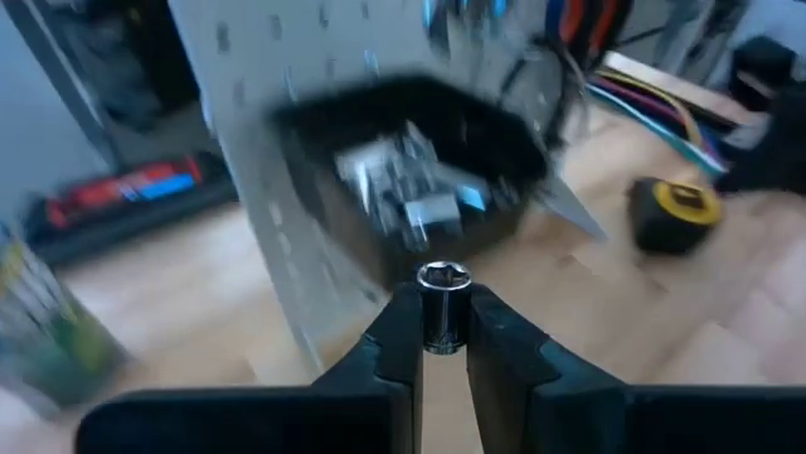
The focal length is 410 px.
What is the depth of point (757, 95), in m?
0.351
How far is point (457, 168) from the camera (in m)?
0.210
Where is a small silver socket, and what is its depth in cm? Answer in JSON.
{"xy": [443, 309], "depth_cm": 9.9}
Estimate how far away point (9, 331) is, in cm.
23.7
